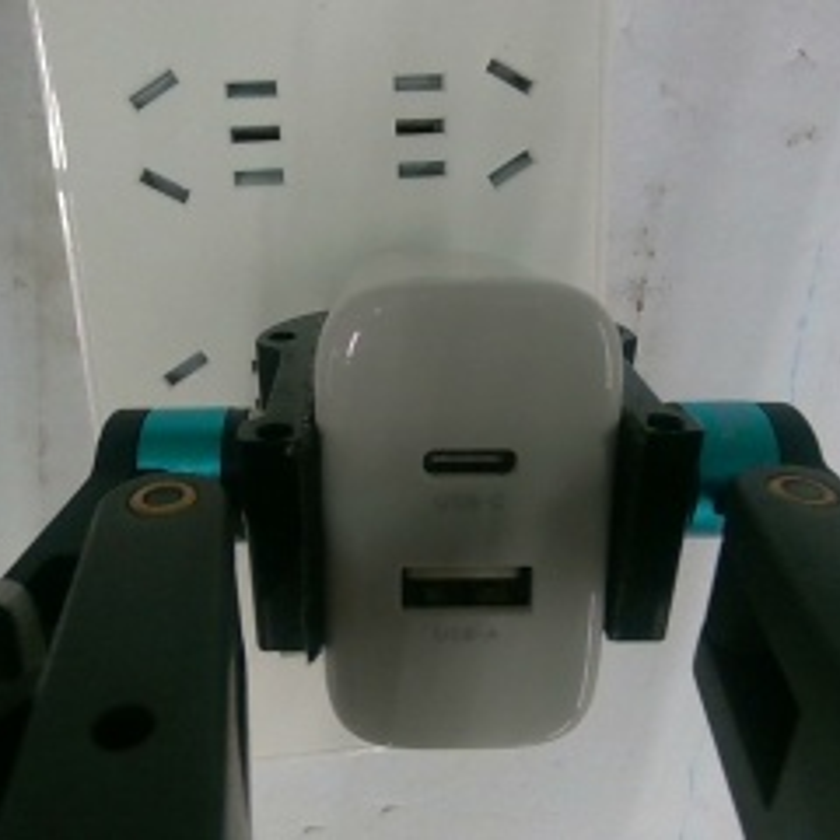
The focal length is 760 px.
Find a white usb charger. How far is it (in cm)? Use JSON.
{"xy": [467, 526], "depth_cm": 7.9}
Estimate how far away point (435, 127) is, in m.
0.12
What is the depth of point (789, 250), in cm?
16.0
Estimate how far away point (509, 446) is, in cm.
7.7
